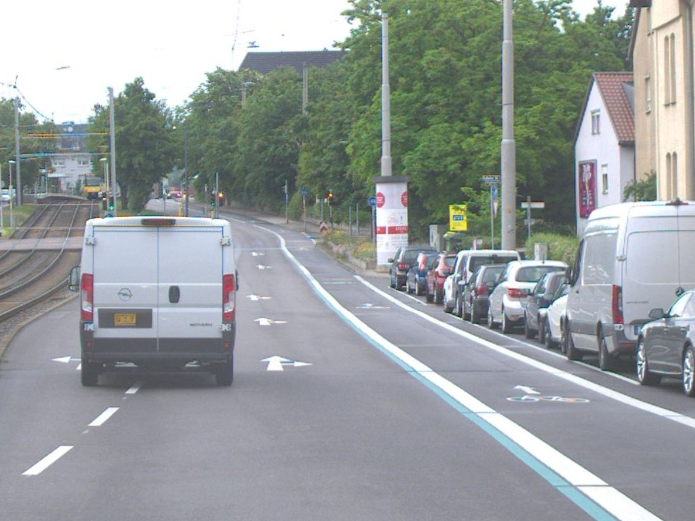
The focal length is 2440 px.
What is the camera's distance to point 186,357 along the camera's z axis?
1215 inches

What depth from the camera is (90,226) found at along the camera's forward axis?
30.8 m

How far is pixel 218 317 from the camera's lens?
101ft

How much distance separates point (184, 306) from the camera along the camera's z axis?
30.9m

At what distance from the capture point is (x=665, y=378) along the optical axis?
110ft

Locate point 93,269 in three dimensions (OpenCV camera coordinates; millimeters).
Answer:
(-3195, 103, 30628)

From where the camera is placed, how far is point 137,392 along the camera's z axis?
3032 cm

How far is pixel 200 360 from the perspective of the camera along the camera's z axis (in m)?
31.0

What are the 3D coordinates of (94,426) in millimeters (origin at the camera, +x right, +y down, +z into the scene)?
(-2526, 1650, 24304)

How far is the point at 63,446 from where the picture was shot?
70.1 ft

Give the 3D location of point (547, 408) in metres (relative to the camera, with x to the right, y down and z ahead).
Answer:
(2.28, 1.67, 27.95)

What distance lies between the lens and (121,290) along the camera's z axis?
3080 centimetres
